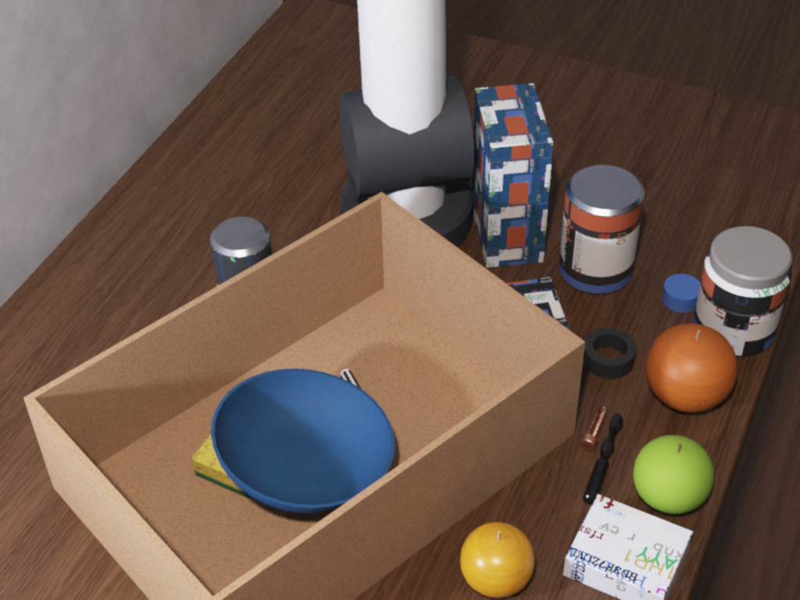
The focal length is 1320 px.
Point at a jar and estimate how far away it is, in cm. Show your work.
Position in the image: (744, 287)
Edges: (728, 340), (758, 228)
Size in pixels = √((758 − 728)² + (340 − 228)²) = 116 px
True size ≈ 10.7 cm
Depth = focal length × true size / size in pixels = 1320 × 10.7 / 116 = 121.8 cm
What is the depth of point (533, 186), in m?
1.27
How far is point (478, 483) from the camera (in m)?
1.10
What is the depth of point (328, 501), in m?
1.09
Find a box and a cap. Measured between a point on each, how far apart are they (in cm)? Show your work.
Box: at (511, 174), depth ≈ 125.2 cm
Cap: at (680, 293), depth ≈ 128.0 cm
Gap in the image plane ≈ 20.1 cm
Depth gap = 128.0 − 125.2 = 2.8 cm
Straight-line distance = √(gap in the image plane² + depth gap²) = √(20.1² + 2.8²) = 20.3 cm
